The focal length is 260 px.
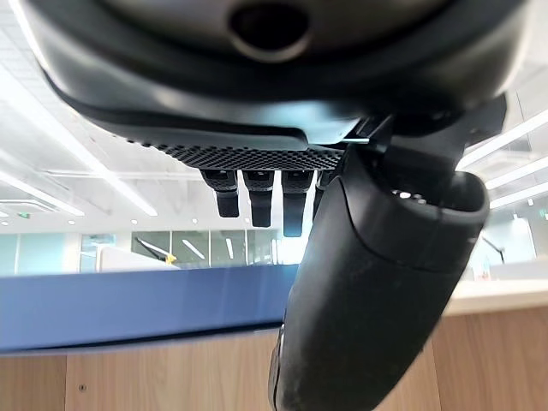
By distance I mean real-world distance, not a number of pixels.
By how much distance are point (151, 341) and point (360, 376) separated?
0.10 meters

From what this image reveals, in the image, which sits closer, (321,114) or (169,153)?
(321,114)

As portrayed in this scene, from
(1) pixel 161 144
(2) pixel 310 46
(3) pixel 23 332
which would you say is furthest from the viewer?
(3) pixel 23 332

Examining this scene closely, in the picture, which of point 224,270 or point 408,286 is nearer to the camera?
point 408,286

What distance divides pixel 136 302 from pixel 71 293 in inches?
1.12

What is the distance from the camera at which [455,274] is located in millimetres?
64

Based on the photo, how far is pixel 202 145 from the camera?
0.07 metres

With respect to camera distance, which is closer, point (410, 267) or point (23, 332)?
point (410, 267)

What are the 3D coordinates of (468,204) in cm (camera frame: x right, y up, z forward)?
(4.4, 0.3, 6.1)

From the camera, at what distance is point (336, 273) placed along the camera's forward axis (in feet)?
0.23

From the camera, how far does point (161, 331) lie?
12.4cm

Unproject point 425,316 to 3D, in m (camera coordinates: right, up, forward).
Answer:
(0.037, -0.027, 0.069)

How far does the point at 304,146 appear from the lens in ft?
0.23

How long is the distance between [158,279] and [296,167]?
8.7cm

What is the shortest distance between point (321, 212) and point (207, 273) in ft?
0.28

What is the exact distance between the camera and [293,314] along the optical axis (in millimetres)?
85

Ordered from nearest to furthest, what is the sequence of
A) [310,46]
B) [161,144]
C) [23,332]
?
[310,46], [161,144], [23,332]

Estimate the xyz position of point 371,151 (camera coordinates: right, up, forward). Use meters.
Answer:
(0.021, 0.016, 0.063)

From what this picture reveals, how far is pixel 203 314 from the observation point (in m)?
0.13

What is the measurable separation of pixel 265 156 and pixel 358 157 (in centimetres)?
3.3

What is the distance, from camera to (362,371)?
0.256 ft

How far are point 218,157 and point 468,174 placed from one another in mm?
71

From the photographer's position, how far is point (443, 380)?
49.7cm
